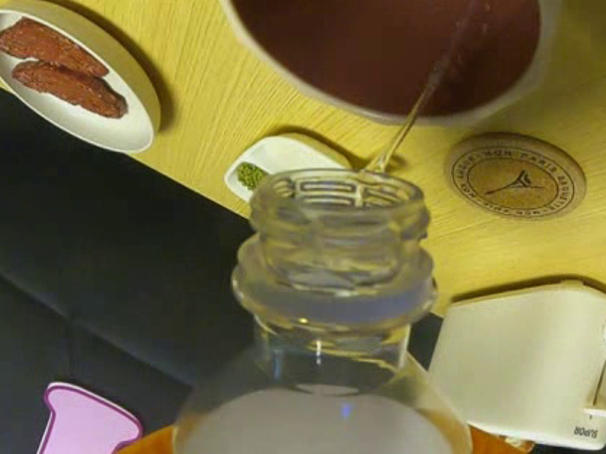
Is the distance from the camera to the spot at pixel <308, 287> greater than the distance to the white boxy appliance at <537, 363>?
Nope
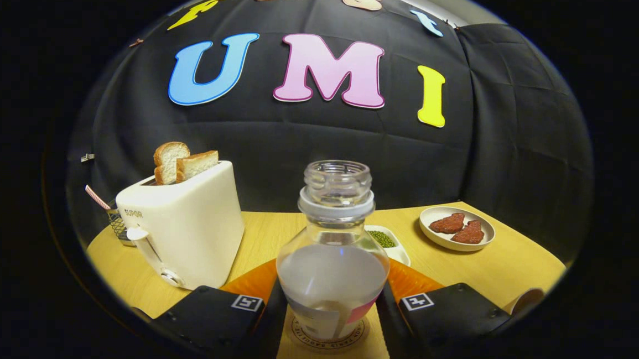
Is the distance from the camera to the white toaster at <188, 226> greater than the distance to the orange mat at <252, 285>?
Yep
